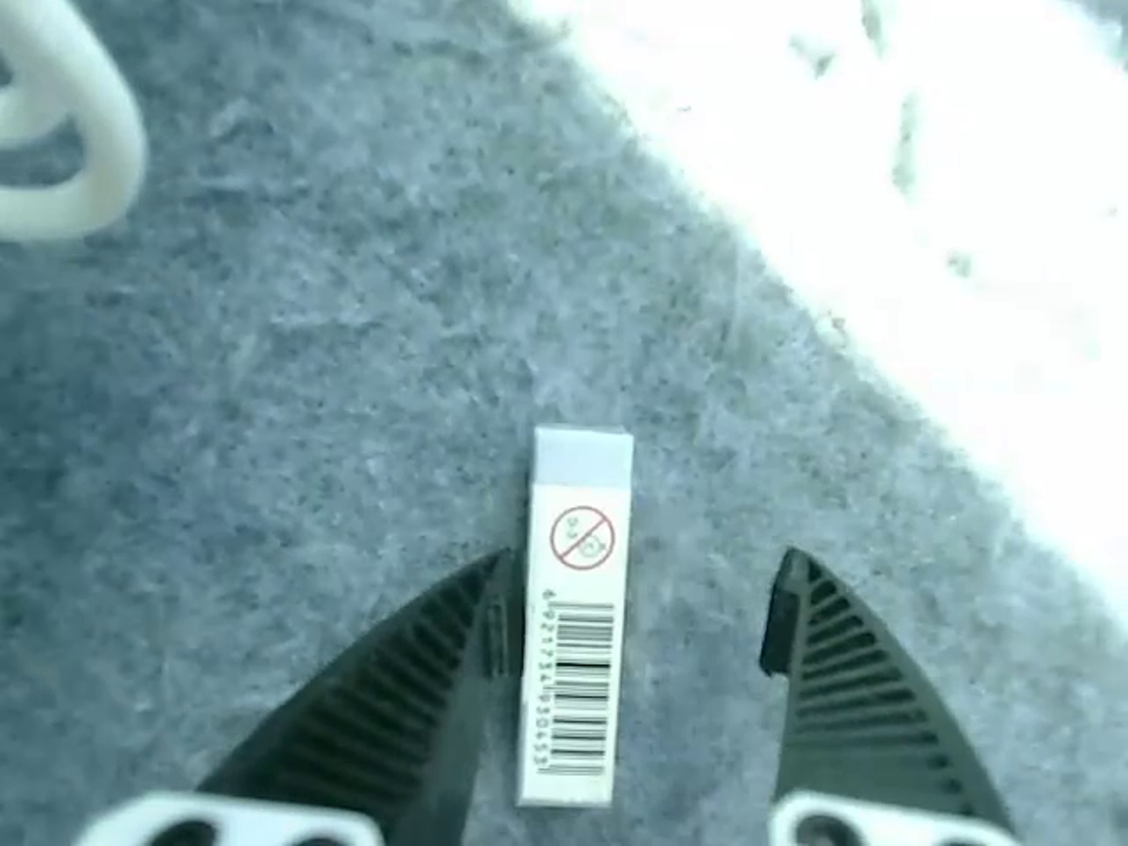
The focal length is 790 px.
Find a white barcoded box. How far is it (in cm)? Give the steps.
Position in the image: (582, 466)
Endpoints: (564, 806), (584, 430)
Size in the image = sqrt((584 - 564)^2 + (806 - 430)^2) = 377 px
Actual size ≈ 6.4 cm
Depth = focal length * actual size / size in the image = 790 * 6.4 / 377 = 13.4 cm
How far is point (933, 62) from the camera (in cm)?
14.0
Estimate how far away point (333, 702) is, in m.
0.091
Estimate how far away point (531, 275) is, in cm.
13.5
